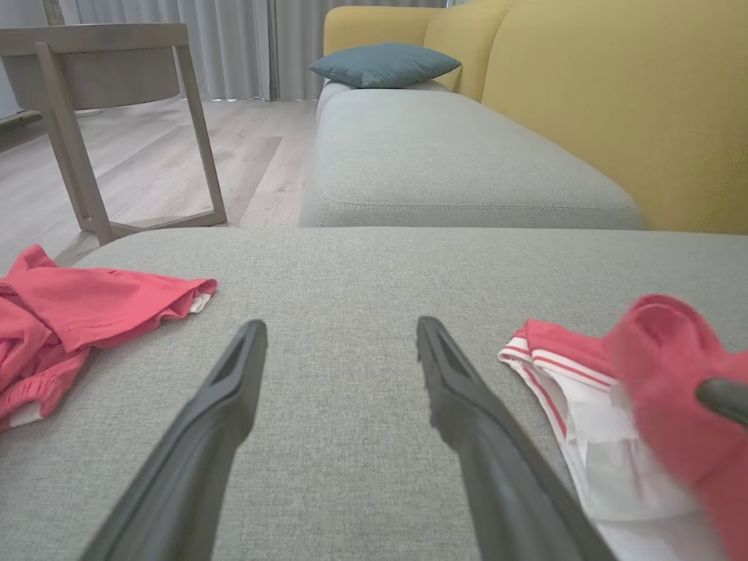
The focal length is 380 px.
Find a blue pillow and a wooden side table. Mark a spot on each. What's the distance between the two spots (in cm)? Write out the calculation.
Blue pillow: at (383, 64), depth: about 151.6 cm
Wooden side table: at (89, 69), depth: about 76.1 cm
Gap in the image plane: about 83.6 cm
Depth gap = 151.6 - 76.1 = 75.5 cm
Distance = sqrt(gap in the image plane^2 + depth gap^2) = sqrt(83.6^2 + 75.5^2) = 112.6 cm
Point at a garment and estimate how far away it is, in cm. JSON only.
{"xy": [660, 367], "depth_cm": 15.6}
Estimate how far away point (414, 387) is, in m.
0.227
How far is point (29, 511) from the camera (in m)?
0.175
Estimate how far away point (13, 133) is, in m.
2.391
